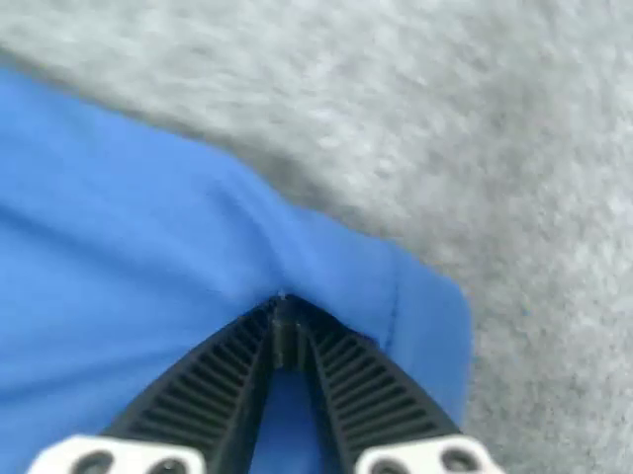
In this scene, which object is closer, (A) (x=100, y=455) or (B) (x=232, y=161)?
(A) (x=100, y=455)

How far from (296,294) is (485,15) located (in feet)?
0.370

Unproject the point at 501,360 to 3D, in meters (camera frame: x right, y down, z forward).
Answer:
(0.064, 0.043, 0.153)

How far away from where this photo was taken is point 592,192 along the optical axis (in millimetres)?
159

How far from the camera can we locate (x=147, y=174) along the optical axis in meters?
0.120

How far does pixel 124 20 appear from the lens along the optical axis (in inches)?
5.08

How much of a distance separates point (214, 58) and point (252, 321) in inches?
3.08

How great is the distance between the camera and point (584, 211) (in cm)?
15.8

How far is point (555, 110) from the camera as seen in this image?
15.6 centimetres

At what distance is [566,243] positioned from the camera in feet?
0.515

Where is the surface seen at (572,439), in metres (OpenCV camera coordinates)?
(0.092, 0.073, 0.159)

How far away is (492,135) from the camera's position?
151 mm

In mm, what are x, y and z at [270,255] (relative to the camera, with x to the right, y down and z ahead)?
(-12, 6, 124)

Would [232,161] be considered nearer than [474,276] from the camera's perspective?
Yes

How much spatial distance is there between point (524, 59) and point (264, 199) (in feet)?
0.342

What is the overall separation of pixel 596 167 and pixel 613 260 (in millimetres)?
34

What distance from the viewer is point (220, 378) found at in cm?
9.5

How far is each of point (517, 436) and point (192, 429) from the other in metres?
0.122

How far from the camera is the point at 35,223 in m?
0.116

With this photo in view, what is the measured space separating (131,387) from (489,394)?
11.3cm

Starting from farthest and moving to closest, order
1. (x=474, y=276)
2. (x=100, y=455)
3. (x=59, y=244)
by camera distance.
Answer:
(x=474, y=276) > (x=59, y=244) > (x=100, y=455)

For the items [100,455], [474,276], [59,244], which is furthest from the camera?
[474,276]

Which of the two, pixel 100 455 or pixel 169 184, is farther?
pixel 169 184
